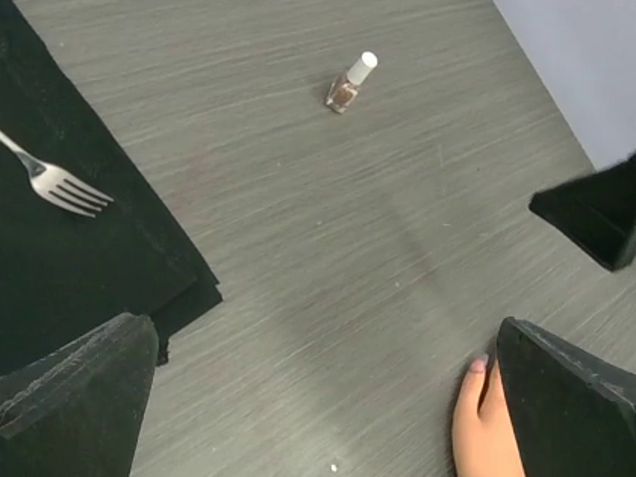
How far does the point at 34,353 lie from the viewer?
386 mm

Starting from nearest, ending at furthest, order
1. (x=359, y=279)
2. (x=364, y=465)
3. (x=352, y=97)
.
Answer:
(x=364, y=465) → (x=359, y=279) → (x=352, y=97)

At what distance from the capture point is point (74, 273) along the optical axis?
415 millimetres

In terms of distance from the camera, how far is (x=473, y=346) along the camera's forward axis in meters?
0.554

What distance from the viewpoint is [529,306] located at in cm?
60.6

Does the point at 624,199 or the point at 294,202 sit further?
the point at 294,202

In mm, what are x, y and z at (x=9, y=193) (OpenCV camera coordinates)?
(-213, -31, 418)

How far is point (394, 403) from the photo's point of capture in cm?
49.5

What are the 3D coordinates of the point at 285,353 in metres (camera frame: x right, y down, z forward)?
(-0.026, 0.091, 0.470)

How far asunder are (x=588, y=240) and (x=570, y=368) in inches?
11.22

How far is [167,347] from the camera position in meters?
0.431

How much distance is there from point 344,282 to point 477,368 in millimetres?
144

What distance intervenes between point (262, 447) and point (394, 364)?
138mm

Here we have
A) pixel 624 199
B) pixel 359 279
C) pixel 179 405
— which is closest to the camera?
pixel 624 199

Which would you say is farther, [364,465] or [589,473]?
[364,465]

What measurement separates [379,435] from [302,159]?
0.250 m

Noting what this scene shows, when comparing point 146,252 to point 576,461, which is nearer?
point 576,461

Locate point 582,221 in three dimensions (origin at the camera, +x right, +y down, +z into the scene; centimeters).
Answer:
(16.2, -1.0, 35.9)

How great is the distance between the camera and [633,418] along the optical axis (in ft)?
0.257

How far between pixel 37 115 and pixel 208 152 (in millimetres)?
131

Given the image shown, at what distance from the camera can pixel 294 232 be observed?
0.514 meters

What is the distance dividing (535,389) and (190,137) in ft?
1.414

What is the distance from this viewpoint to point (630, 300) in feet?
2.231
